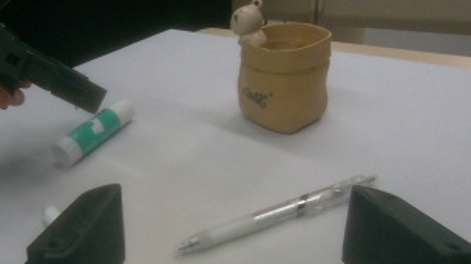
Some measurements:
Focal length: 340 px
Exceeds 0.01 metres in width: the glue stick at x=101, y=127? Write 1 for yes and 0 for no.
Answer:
1
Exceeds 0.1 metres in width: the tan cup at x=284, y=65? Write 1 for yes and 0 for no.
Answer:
0
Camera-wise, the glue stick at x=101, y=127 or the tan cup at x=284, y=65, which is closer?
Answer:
The tan cup.
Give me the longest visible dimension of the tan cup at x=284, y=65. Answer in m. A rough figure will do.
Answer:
0.10 metres.
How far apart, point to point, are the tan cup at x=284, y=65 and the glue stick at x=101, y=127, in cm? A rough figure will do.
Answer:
18 centimetres.
